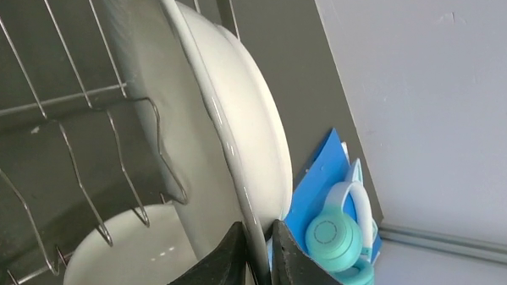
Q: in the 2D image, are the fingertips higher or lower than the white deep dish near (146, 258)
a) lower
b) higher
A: b)
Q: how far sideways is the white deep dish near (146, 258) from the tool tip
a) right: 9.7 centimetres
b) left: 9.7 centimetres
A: b)
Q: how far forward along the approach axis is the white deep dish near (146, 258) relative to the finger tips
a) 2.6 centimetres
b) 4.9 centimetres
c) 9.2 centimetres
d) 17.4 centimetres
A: b)
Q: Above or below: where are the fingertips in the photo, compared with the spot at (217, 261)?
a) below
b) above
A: b)
